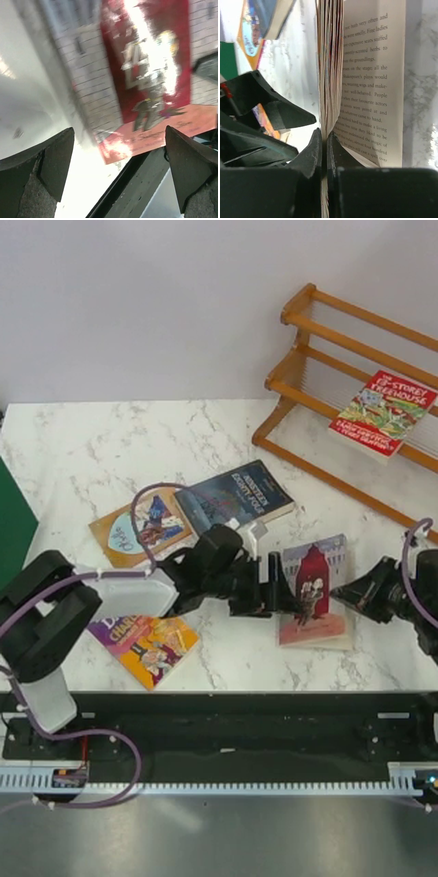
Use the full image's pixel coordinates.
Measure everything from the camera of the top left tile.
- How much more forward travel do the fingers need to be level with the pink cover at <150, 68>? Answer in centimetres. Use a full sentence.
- The along-axis distance from the fingertips to the pink cover at <150, 68> works out to 4 centimetres.
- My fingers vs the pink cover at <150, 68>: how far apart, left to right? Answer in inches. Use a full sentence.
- To line the gripper up with the pink cover at <150, 68>, it needs to move 1 inch to the right.
